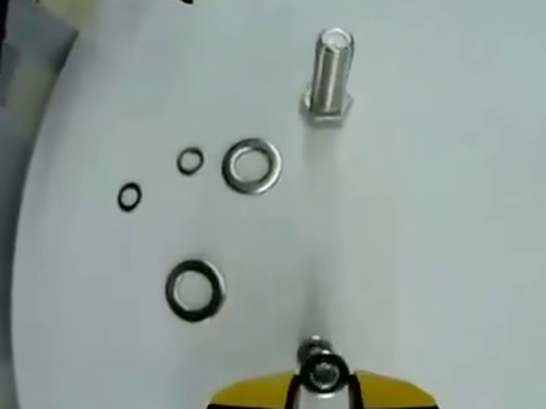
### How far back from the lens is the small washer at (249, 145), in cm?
20.4 centimetres.

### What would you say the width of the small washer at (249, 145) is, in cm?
3.5 centimetres.

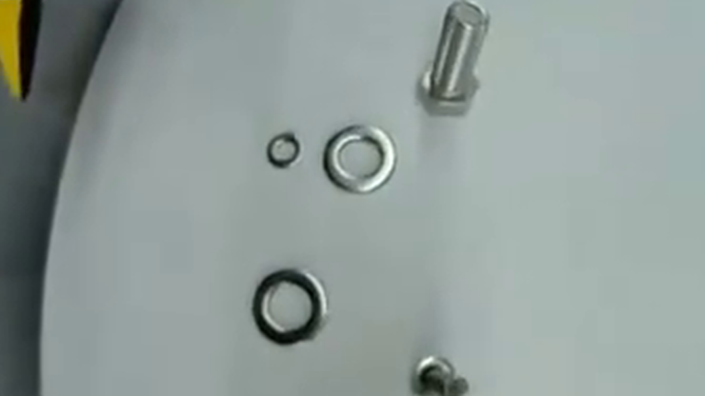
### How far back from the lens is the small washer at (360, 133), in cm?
22.8 centimetres.

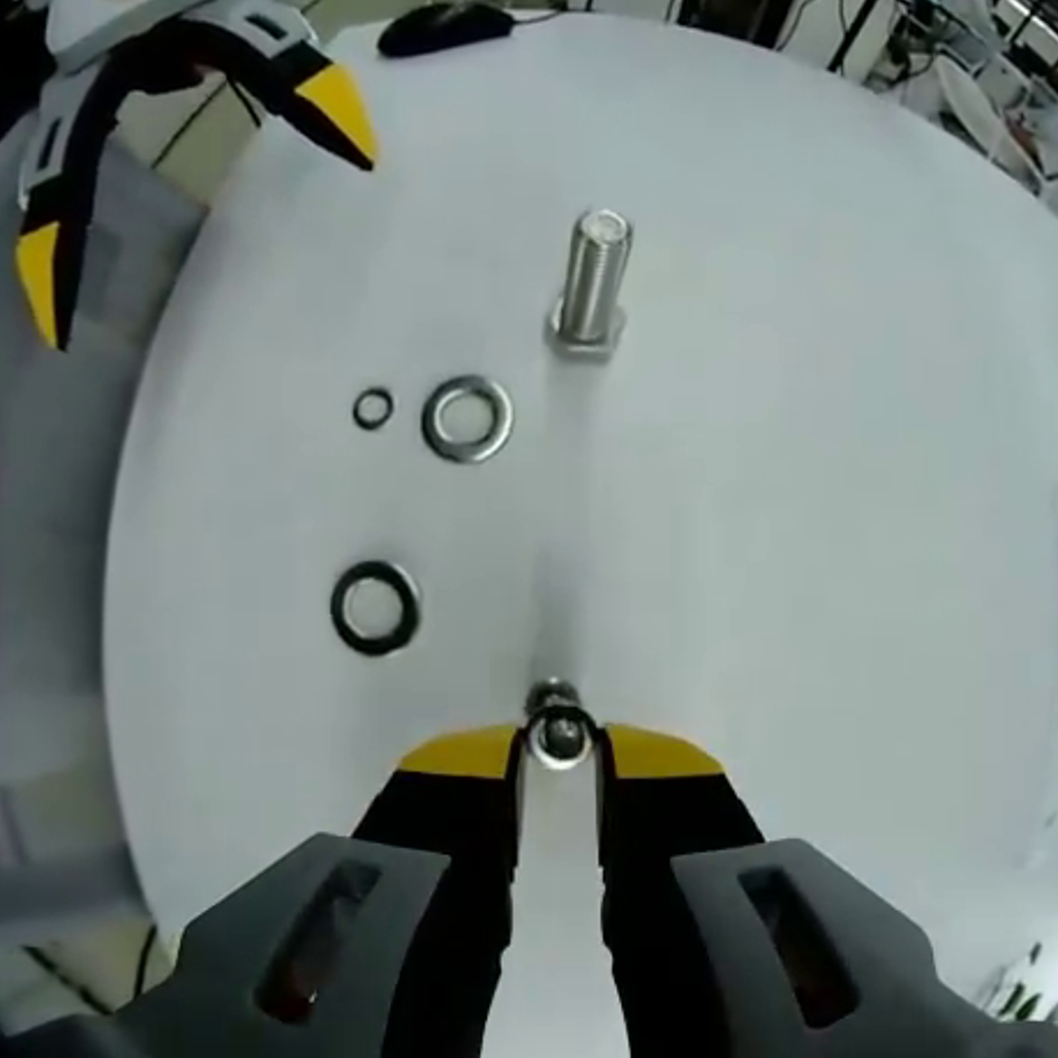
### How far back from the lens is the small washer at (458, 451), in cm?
18.7 centimetres.

